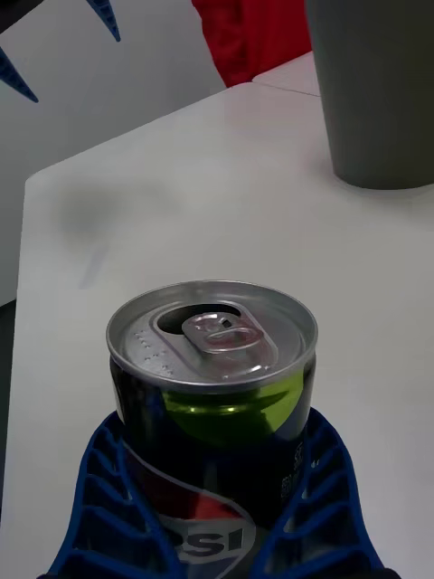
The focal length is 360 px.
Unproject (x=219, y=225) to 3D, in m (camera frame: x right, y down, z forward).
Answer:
(0.007, -0.082, 0.438)

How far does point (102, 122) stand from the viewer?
3.975ft

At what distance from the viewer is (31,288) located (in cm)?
43.4

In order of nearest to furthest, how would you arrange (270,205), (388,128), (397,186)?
(388,128)
(397,186)
(270,205)

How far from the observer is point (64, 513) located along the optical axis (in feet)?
0.735

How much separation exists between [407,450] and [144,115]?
1.293 m

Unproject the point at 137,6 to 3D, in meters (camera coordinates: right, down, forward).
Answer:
(-0.233, -0.882, 1.084)

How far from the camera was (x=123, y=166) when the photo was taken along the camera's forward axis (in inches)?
27.02

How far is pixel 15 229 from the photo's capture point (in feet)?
4.422

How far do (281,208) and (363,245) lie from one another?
12.0cm

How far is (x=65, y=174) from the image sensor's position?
742mm

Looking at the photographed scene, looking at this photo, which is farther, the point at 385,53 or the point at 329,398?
the point at 385,53

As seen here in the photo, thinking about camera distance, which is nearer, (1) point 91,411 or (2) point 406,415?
(2) point 406,415

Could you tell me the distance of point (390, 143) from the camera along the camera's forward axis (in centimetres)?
35.8

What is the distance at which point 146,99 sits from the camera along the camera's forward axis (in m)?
1.201

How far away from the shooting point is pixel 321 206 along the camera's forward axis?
0.407 metres

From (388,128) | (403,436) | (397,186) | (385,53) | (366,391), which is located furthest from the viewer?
(397,186)

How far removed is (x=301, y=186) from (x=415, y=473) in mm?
347

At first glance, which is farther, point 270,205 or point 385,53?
point 270,205

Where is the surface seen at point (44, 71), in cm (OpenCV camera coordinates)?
(-52.2, -68.2, 108.7)

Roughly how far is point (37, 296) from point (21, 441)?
0.636 feet

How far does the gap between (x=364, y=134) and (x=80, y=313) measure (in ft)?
1.153
